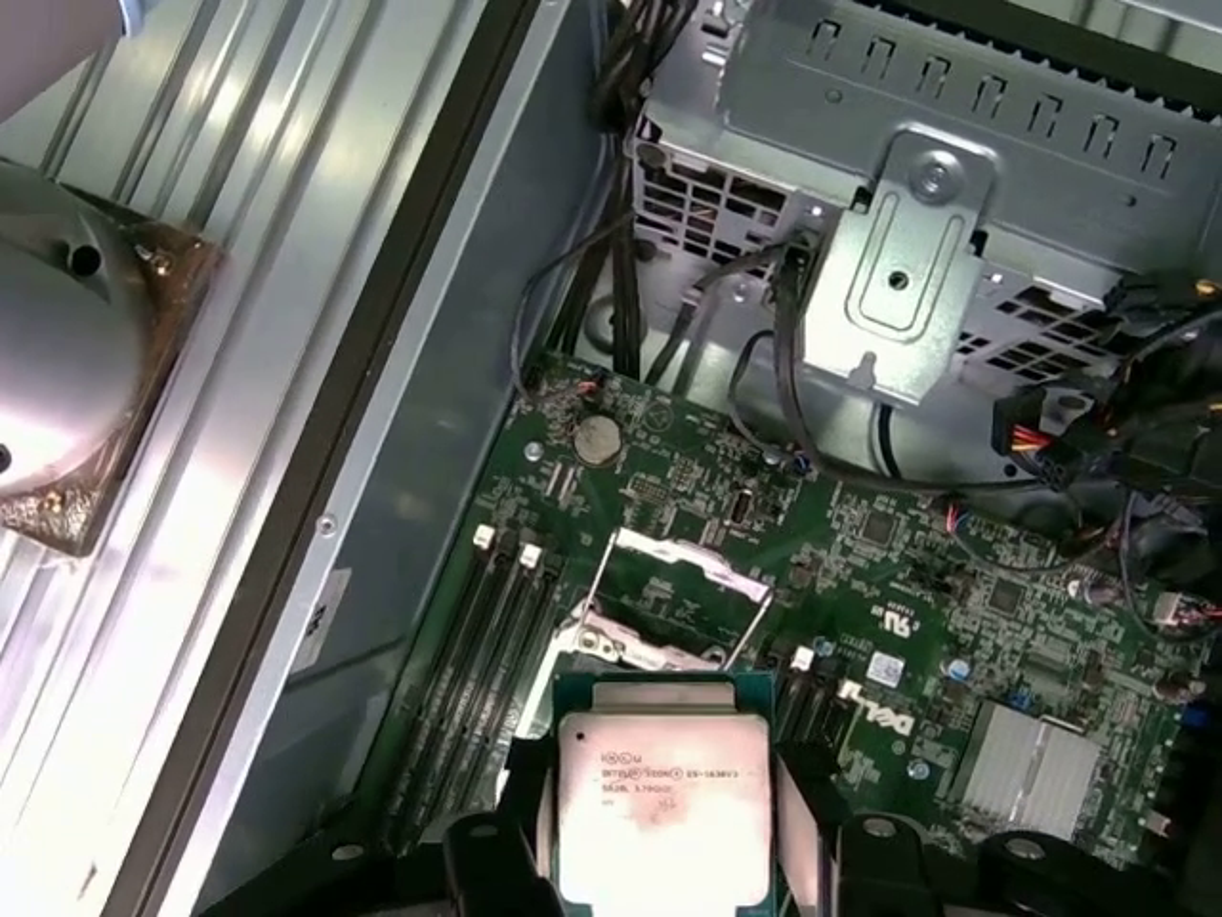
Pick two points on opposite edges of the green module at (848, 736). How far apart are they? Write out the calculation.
True size ≈ 30.3 cm
Edges: (437, 584), (1141, 845)
Size in pixels = √((1141 − 437)² + (845 − 584)²) = 751 px
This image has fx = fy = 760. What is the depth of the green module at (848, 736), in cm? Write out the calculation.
Distance = focal length × true size ÷ size in pixels = 760 × 30.3 ÷ 751 = 30.7 cm
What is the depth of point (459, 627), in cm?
31.6
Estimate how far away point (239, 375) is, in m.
0.36
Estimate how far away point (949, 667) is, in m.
0.30
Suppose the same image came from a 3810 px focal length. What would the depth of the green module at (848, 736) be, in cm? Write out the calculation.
Distance = focal length × true size ÷ size in pixels = 3810 × 30.3 ÷ 751 = 153.7 cm
